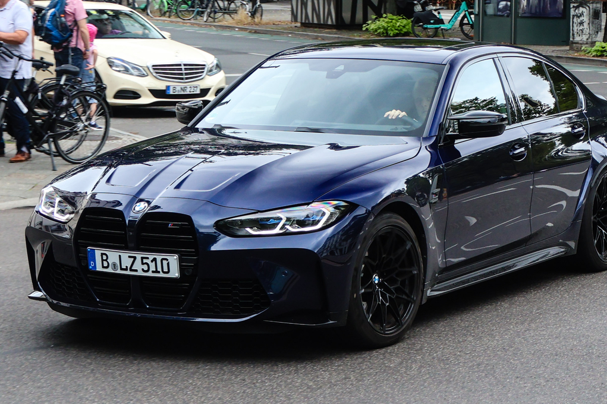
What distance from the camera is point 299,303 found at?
7.14m

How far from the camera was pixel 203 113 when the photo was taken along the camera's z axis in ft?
29.0

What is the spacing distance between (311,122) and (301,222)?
126 cm

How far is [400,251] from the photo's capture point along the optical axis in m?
7.64

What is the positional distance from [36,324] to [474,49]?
2.96 metres

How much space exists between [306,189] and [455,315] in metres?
1.57

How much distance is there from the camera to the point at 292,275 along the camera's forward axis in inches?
279

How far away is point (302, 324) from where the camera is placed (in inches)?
283

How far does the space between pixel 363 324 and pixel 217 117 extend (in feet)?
5.94

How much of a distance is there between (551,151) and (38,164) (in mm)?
7485

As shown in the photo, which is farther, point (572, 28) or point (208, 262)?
point (572, 28)

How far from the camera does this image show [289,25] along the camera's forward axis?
4579 cm

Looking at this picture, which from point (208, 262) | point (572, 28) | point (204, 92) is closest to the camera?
point (208, 262)

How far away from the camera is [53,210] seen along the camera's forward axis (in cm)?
764

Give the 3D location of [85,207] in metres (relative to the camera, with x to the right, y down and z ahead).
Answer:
(-1.05, 0.02, 7.42)

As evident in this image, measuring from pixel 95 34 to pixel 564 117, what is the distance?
12.0m

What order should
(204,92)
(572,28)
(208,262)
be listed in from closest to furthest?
1. (208,262)
2. (204,92)
3. (572,28)

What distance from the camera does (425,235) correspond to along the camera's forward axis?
7816 mm

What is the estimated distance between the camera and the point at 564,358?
24.4 feet

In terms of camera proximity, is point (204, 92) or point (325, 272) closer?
point (325, 272)

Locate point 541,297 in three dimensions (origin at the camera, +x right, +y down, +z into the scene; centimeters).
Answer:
(139, 56, 893)

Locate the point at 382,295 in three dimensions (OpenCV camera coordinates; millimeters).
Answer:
(389, 460, 7550)
